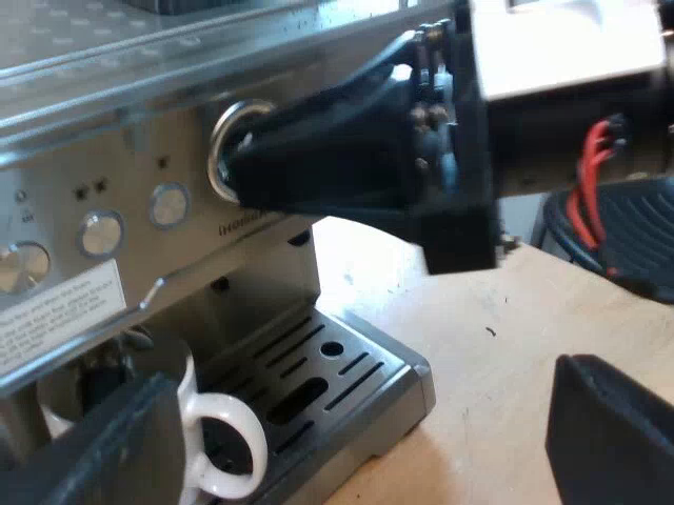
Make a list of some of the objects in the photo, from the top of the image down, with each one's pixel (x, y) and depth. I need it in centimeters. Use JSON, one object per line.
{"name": "silver espresso machine", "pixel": [116, 219], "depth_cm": 23.7}
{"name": "white mug", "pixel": [59, 402], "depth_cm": 32.7}

